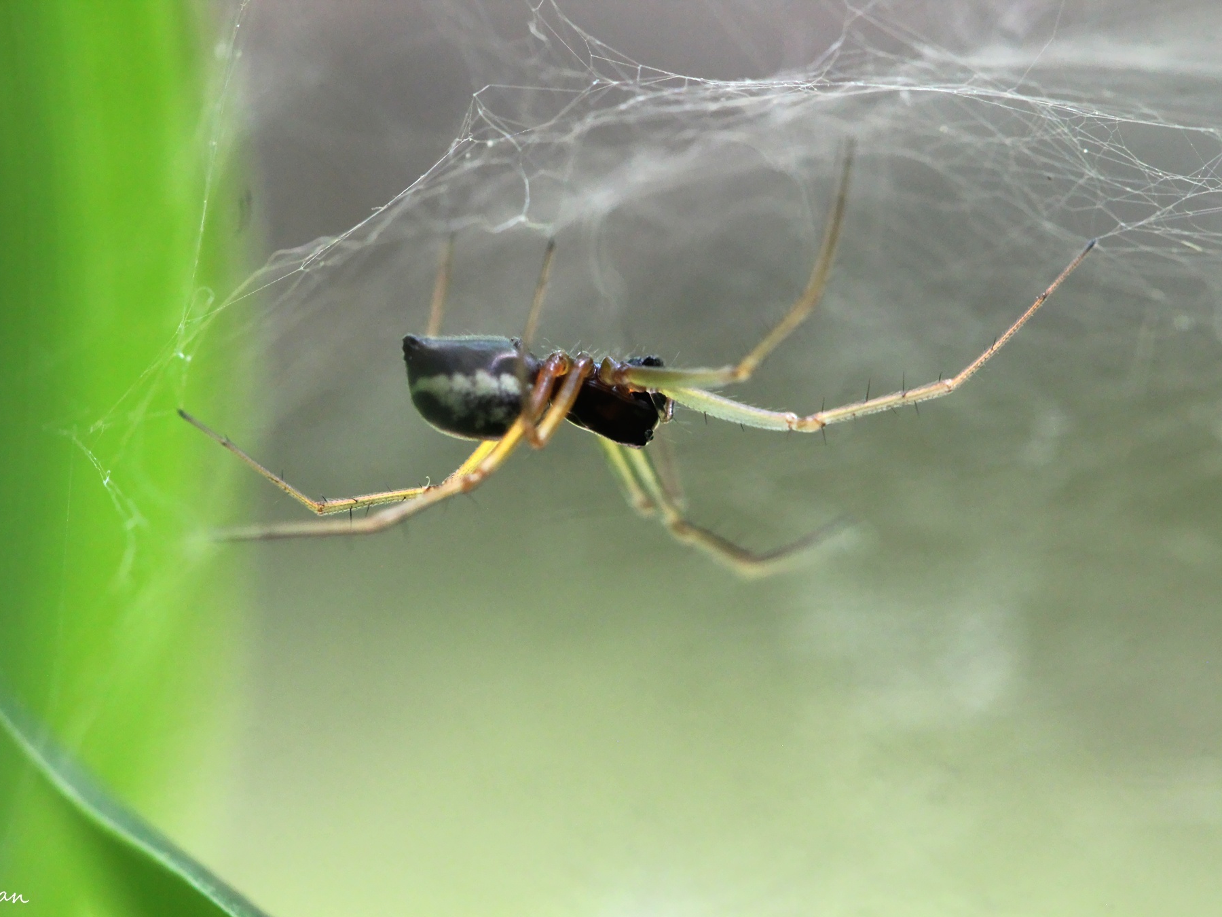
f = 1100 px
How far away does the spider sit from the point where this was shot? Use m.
0.024m
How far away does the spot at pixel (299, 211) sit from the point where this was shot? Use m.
0.029m
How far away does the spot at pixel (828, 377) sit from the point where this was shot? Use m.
0.033m
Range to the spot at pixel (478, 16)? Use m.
0.028m
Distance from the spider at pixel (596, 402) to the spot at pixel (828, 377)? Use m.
0.012m
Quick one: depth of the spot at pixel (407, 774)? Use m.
0.031m
